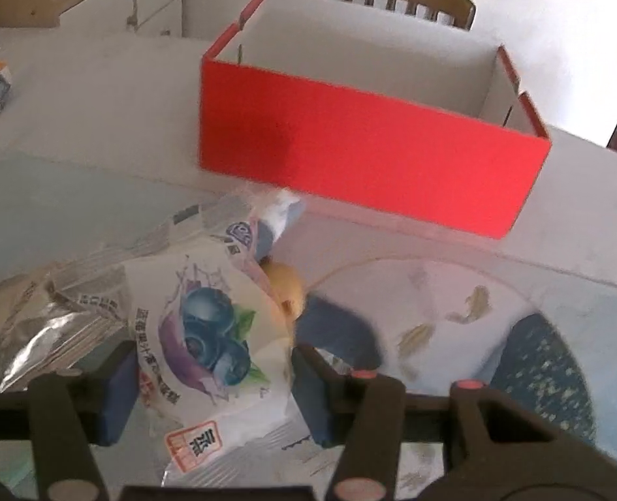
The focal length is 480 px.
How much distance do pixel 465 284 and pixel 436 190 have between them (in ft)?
0.241

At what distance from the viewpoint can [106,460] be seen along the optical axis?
0.217 meters

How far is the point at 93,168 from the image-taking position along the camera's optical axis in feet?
1.216

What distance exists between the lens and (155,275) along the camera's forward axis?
124mm

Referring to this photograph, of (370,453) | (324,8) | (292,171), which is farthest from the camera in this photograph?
(324,8)

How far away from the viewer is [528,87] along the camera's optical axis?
1.120 metres

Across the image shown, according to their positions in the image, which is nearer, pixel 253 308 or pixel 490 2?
pixel 253 308

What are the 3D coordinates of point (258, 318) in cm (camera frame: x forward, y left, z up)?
(12.7, 1.3, -1.8)

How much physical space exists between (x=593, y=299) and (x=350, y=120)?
0.251 metres

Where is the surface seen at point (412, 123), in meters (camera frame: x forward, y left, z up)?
(0.323, -0.074, 0.086)

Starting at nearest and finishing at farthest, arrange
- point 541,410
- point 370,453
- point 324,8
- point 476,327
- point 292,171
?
point 370,453 < point 541,410 < point 476,327 < point 292,171 < point 324,8

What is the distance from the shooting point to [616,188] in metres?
0.494

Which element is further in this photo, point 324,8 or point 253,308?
point 324,8

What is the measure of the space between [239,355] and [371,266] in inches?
9.07

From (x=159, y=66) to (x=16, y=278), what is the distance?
354mm

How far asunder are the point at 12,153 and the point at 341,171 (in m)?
0.289

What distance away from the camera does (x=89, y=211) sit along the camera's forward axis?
0.336 m

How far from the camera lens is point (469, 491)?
0.191 feet

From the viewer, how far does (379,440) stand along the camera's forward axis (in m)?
0.073

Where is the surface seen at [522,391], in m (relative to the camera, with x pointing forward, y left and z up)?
(0.289, -0.143, -0.091)

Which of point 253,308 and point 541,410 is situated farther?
point 541,410

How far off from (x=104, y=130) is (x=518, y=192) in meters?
0.362

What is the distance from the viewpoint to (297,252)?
13.46 inches
